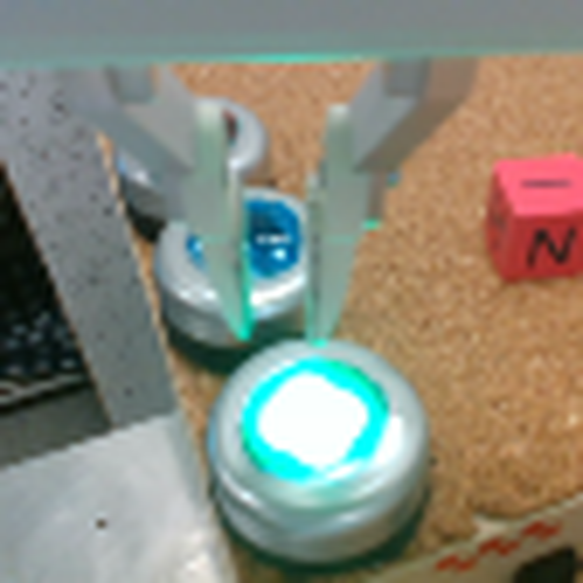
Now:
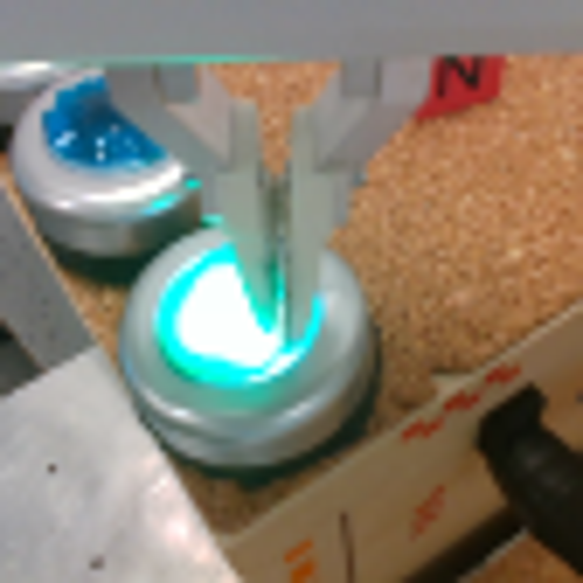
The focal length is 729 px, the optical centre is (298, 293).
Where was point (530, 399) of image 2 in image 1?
[565, 559]
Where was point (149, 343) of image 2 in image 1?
[232, 427]
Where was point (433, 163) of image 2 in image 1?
[512, 321]
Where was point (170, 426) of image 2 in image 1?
[235, 506]
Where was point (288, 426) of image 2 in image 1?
[336, 529]
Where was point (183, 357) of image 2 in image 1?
[258, 444]
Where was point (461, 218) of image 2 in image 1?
[529, 377]
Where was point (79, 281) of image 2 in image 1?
[184, 362]
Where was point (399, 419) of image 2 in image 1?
[436, 549]
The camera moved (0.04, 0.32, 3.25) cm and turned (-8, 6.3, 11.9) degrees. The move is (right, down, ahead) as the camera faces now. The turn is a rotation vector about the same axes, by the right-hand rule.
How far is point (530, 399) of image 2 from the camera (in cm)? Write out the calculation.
In image 1: (565, 559)
Lens distortion: small
With the camera's turn undone = (565, 559) rotated by (8, -6.3, -11.9) degrees = (505, 394)
Disparity in x = 505 - 530 = -25 px
Pixels from centre = 505 - 298 = 207 px
Depth = (focal length * move right - pixels from centre * move ahead) / disparity = (729 * 0.04 - 207 * 3.25) / (-25) = (29.16 - 672.75) / (-25) = -643.59 / (-25) = 25.7 cm
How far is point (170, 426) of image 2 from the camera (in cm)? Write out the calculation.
In image 1: (235, 506)
Lens distortion: small
With the camera's turn undone = (235, 506) rotated by (8, -6.3, -11.9) degrees = (191, 418)
Disparity in x = 191 - 170 = 21 px
Pixels from centre = 191 - 298 = -107 px
Depth = (focal length * move right - pixels from centre * move ahead) / disparity = (729 * 0.04 - (-107) * 3.25) / 21 = (29.16 - (-347.75)) / 21 = 376.91 / 21 = 17.9 cm
